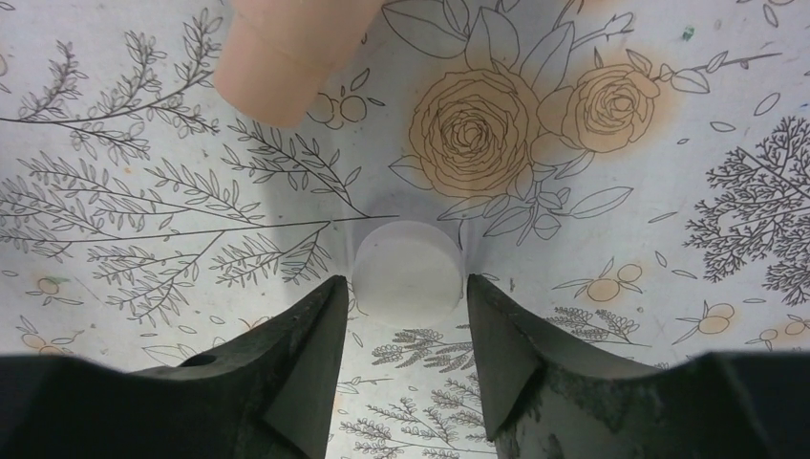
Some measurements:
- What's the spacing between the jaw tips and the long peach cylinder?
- 8.8 cm.
